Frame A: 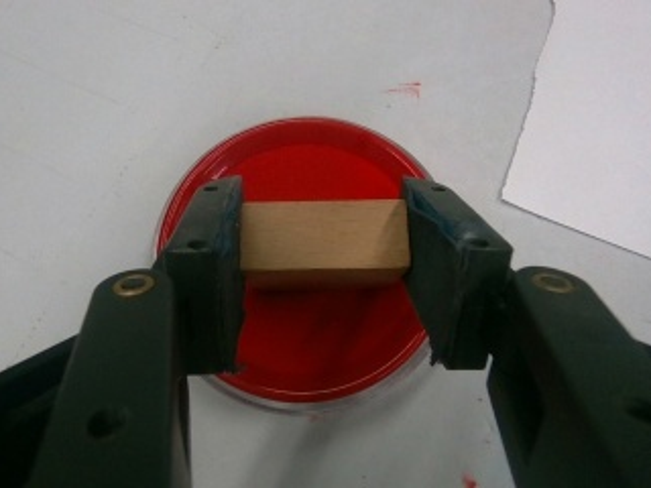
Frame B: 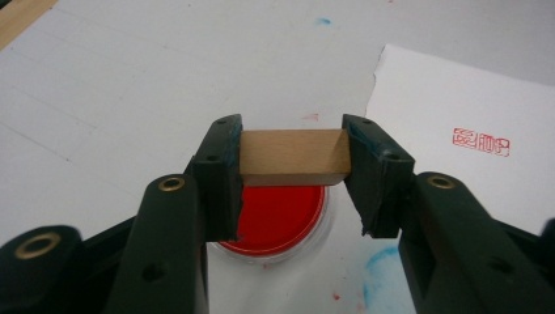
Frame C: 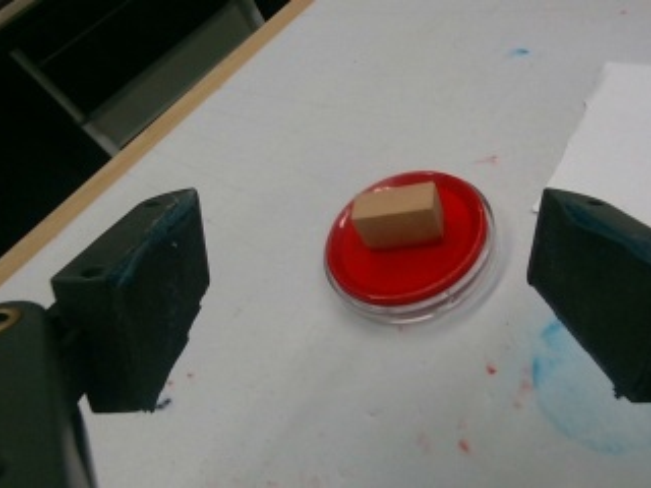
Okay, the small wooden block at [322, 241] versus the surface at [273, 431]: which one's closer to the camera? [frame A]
small wooden block at [322, 241]
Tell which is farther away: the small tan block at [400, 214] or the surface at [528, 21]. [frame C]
surface at [528, 21]
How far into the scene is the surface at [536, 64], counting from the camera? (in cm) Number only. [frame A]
14.4
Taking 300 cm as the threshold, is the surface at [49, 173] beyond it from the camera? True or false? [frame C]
False
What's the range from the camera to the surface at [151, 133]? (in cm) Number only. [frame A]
14.0
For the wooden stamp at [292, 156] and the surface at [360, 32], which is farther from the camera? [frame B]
surface at [360, 32]
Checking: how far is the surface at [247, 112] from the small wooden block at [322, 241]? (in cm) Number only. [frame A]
7.3
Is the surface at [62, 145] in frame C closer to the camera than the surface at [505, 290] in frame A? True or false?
False
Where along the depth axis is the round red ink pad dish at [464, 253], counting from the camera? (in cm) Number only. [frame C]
18.0
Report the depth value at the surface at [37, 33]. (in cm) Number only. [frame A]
15.3
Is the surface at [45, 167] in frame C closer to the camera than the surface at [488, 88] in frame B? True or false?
False
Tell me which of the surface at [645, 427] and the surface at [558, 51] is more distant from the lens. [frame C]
surface at [558, 51]
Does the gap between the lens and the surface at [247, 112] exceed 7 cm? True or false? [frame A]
True
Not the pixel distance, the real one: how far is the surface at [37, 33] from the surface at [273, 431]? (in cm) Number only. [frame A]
16.0
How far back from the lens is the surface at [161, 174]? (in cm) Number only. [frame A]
13.6
